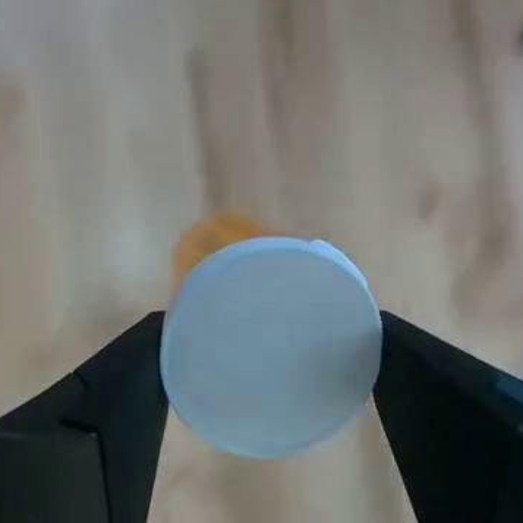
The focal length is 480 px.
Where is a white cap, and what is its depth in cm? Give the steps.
Location: (273, 324)
Opposite edges: (161, 347), (380, 347)
Size in pixels = 380 − 161 = 219 px
Physical size ≈ 4.3 cm
Distance = focal length × physical size / size in pixels = 480 × 4.3 / 219 = 9.4 cm
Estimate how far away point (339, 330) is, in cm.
9.3
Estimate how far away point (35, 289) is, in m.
0.25
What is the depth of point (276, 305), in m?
0.09
